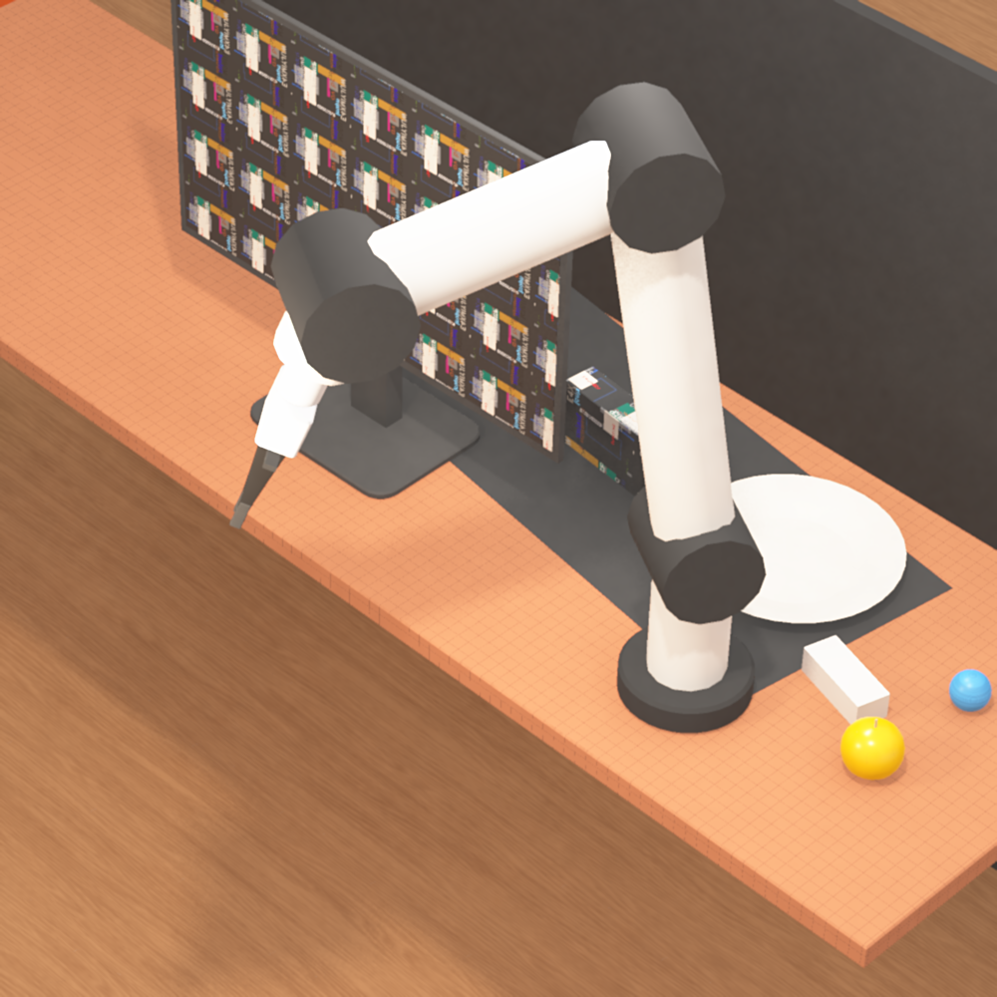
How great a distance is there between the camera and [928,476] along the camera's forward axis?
4.012 m

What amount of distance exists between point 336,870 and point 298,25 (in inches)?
48.11

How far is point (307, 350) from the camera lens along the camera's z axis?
9.482ft

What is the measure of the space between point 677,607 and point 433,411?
1.881 feet

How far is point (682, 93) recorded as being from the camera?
13.183 feet

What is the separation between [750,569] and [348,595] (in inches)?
19.45

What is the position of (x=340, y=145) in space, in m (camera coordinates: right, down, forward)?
(-0.165, -0.368, 3.517)

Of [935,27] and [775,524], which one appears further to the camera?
[935,27]

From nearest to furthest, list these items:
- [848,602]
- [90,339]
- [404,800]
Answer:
1. [848,602]
2. [90,339]
3. [404,800]

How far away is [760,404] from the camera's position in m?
4.180

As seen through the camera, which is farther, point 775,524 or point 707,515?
point 775,524

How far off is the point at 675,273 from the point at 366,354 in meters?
0.305

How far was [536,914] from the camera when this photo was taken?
4.188 meters

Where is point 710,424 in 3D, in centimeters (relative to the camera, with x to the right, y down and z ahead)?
(19.8, -7.0, 315.8)

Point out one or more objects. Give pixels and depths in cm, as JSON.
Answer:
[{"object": "ball", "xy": [970, 690], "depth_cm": 338.2}, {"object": "plate", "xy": [818, 547], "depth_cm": 359.2}]

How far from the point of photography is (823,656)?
3423mm

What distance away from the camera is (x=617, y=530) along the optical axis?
3.612 metres

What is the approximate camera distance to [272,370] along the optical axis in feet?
12.504
